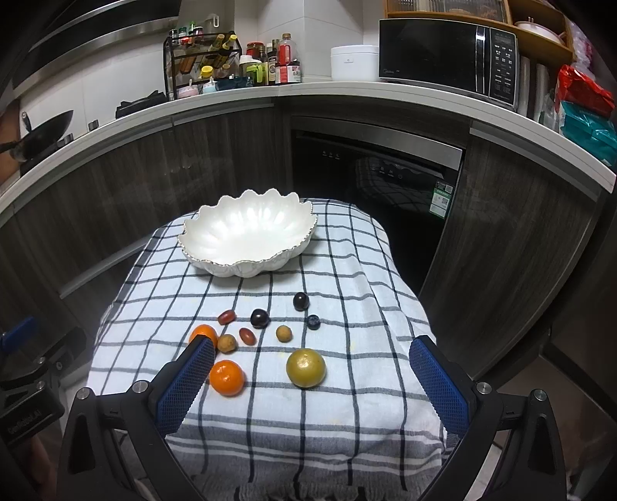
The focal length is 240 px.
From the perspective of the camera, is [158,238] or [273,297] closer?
[273,297]

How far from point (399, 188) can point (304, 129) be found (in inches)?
15.11

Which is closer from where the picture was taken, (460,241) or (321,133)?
(460,241)

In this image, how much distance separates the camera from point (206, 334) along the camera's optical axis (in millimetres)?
284

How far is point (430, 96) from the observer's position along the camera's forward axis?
0.341 metres

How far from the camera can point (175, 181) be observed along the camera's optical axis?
0.619 m

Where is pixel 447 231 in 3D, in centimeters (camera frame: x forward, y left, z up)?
(50.0, -32.7, 8.1)

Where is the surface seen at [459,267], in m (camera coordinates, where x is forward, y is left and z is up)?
(0.513, -0.369, -0.005)

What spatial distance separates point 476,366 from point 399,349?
0.541 metres

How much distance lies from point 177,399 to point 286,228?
1.581 feet

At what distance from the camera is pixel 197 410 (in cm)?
22.9

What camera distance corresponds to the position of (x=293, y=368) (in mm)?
255

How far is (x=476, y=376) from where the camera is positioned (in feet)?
1.888

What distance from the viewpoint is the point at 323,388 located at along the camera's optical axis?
0.264 m

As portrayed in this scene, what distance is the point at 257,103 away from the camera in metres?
0.654

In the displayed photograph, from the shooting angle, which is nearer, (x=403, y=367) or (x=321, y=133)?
(x=403, y=367)

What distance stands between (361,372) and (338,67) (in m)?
1.019

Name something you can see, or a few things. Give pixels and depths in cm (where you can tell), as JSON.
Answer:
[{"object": "empty white scalloped bowl", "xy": [247, 235], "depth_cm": 52.4}, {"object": "checked cloth", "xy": [346, 293], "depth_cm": 38.6}, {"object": "built-in dishwasher", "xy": [377, 174], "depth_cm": 58.8}, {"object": "blueberry", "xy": [314, 322], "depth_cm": 33.3}, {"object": "microwave", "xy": [447, 58]}, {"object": "yellow-green fruit", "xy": [306, 367], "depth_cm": 25.1}]
